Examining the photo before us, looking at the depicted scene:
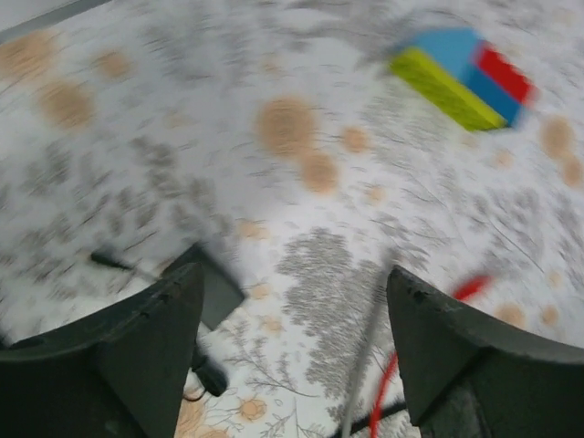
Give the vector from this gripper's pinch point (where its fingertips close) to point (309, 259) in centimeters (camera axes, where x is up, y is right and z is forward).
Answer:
(-1.1, 1.3, 15.1)

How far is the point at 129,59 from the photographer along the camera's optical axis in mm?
250

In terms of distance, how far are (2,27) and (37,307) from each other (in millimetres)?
168

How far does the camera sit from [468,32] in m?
0.289

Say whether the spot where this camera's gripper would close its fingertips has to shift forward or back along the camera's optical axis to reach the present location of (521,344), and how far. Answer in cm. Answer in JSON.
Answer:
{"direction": "back", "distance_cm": 7.7}

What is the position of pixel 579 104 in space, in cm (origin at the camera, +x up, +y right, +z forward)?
(11.0, 27.6, 36.9)

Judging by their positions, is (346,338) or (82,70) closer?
(82,70)

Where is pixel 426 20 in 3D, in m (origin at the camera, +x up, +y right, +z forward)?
(0.158, 0.107, 0.310)

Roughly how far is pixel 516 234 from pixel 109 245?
13.63 inches

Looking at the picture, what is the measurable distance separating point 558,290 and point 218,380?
13.44 inches

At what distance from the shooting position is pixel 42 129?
239 mm

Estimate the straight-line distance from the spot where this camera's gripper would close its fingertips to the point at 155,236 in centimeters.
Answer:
14.8

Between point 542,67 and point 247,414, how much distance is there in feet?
1.285

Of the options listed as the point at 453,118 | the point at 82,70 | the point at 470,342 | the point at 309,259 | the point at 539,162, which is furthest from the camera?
the point at 539,162

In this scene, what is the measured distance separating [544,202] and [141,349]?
1.296ft

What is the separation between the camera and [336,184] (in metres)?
0.301

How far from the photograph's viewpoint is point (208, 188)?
272 mm

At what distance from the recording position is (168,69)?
0.257 meters

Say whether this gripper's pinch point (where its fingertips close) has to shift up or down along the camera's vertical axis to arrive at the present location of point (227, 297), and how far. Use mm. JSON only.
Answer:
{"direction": "down", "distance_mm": 31}

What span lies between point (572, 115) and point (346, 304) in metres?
0.285

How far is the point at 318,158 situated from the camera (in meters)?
0.294

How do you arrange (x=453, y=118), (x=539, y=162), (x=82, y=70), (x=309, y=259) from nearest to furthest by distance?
(x=82, y=70) → (x=309, y=259) → (x=453, y=118) → (x=539, y=162)

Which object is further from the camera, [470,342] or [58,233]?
[58,233]

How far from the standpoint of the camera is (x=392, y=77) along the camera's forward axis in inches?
12.05

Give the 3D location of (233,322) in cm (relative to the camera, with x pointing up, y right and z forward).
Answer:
(-7.6, -4.3, 28.7)

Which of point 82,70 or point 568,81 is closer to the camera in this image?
point 82,70

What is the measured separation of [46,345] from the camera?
72mm
